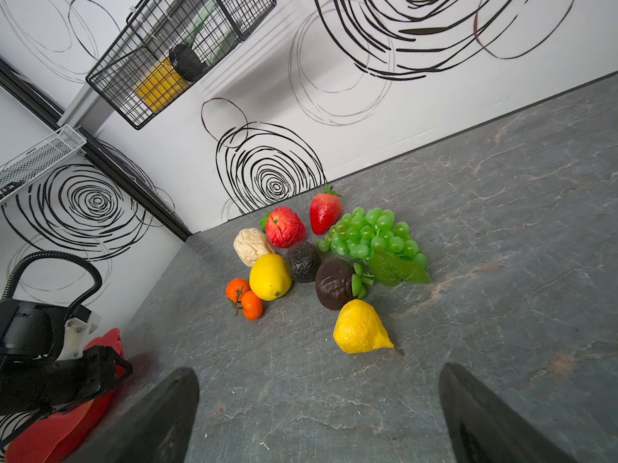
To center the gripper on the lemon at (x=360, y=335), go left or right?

right

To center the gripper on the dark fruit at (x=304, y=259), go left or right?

left

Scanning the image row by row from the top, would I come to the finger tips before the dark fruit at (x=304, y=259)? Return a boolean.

false

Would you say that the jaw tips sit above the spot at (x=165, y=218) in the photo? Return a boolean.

false

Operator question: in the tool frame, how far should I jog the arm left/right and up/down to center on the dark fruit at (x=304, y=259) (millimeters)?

left by 16 mm, down by 121 mm

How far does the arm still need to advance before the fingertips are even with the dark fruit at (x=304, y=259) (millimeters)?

259 mm

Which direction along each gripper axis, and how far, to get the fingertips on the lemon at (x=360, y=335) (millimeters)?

right by 46 mm, down by 120 mm, forward by 127 mm

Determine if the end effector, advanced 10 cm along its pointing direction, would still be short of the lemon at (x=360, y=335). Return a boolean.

true

